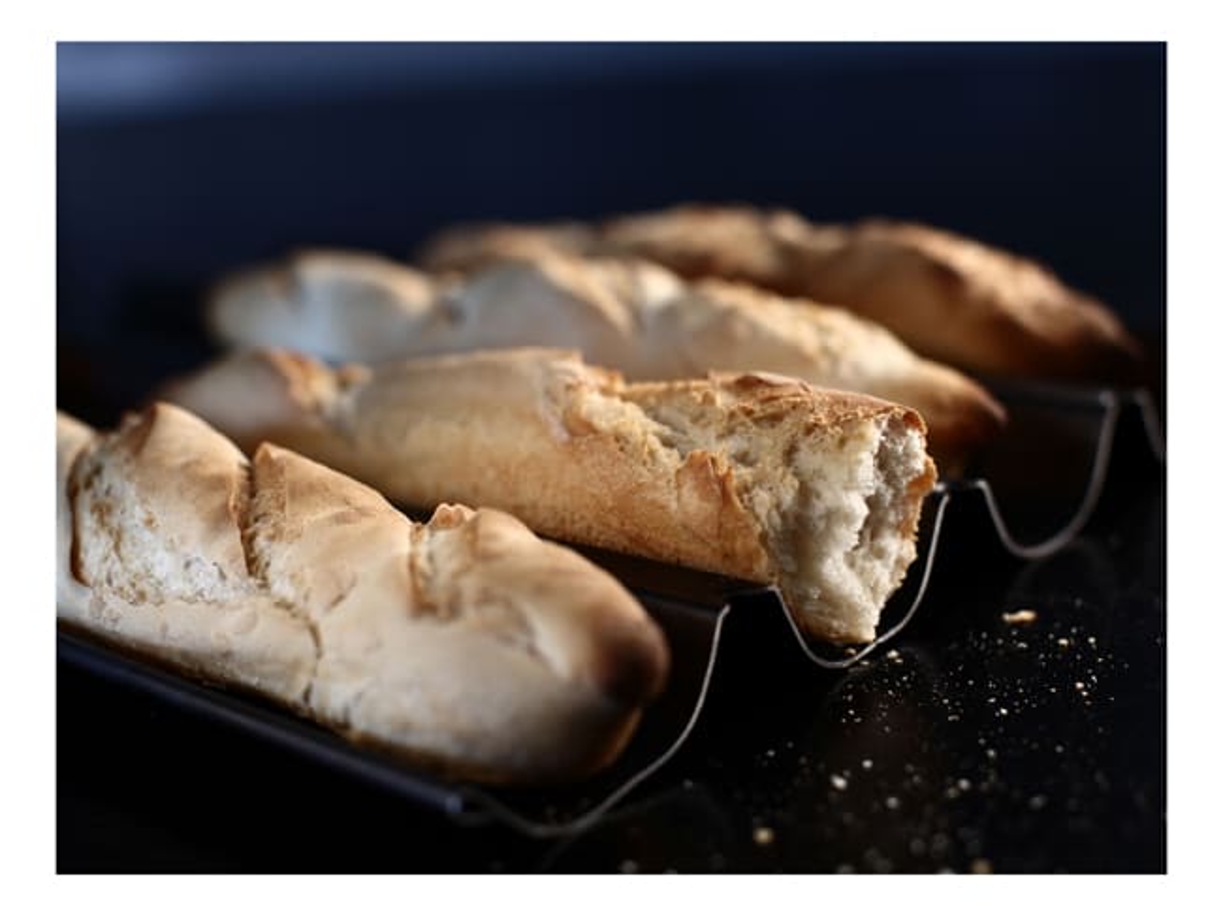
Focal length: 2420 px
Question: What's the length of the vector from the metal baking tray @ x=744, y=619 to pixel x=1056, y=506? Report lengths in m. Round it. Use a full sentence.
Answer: The Euclidean distance from the metal baking tray @ x=744, y=619 to pixel x=1056, y=506 measures 0.22 metres.

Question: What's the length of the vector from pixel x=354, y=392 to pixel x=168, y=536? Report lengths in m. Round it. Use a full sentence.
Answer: The Euclidean distance from pixel x=354, y=392 to pixel x=168, y=536 measures 0.14 metres.

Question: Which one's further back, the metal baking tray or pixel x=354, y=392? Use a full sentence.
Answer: Ranking the metal baking tray and pixel x=354, y=392 by depth, the farther comes out as pixel x=354, y=392.

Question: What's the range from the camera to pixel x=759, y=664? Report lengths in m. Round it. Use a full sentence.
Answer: Judging by eye, pixel x=759, y=664 is 0.75 metres from the camera.

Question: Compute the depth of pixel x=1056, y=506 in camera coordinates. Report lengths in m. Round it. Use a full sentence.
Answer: The camera is separated from pixel x=1056, y=506 by 0.92 metres.

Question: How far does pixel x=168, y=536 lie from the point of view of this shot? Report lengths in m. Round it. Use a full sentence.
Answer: Pixel x=168, y=536 has a depth from the camera of 0.77 metres.

